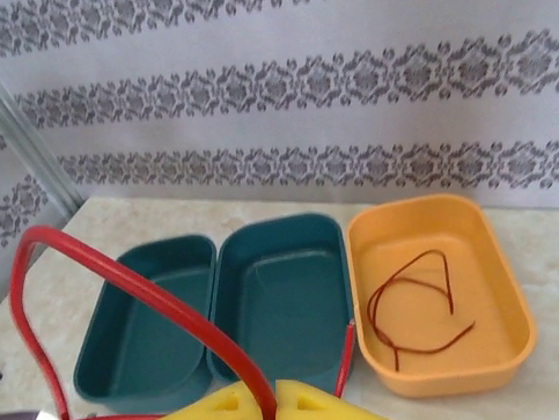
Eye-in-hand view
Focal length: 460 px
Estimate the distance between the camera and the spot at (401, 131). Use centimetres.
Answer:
I'd estimate 59.9 centimetres.
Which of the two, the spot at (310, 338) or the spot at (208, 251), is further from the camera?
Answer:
The more distant is the spot at (208, 251).
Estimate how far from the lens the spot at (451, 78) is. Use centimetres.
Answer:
53.2 centimetres, roughly.
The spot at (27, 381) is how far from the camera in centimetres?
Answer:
60.7 centimetres or so.
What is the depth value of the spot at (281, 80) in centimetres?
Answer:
60.3 centimetres or so.
